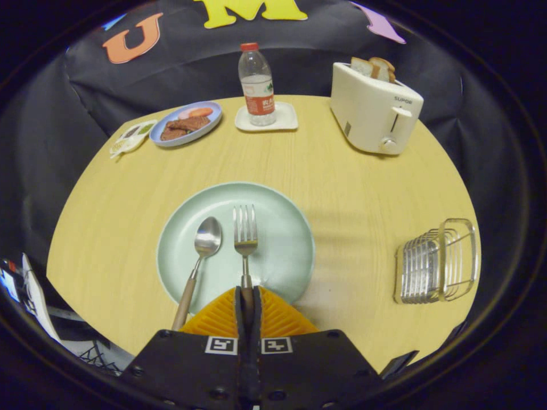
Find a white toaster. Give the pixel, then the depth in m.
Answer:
[375, 108], 0.218 m

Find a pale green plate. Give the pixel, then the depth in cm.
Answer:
[281, 250], 22.4 cm

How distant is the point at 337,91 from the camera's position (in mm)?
320

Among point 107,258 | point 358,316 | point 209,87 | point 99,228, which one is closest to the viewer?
point 358,316

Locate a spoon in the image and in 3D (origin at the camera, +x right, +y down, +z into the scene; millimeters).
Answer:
(201, 256), at (-92, 77, 215)

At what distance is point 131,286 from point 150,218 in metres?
0.140

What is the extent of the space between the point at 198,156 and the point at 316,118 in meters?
0.298

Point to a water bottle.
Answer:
(257, 85)

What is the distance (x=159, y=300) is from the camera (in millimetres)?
187

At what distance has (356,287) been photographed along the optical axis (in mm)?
195

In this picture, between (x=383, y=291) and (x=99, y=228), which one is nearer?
(x=383, y=291)

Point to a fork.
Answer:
(245, 239)

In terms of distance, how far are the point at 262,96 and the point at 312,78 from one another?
1.201ft

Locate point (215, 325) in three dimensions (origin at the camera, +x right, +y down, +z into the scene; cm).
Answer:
(-3.0, 7.7, 7.6)

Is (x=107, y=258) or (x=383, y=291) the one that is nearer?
(x=383, y=291)

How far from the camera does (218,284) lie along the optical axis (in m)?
0.201

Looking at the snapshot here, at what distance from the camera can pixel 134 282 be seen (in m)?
0.198

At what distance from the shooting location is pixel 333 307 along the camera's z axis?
183 mm

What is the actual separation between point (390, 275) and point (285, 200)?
7.72 inches

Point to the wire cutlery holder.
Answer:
(437, 262)

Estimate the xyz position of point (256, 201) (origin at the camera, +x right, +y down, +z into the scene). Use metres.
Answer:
(-0.024, -0.005, 0.259)

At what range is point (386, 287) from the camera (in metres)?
0.189

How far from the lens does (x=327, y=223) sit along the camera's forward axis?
0.249 meters
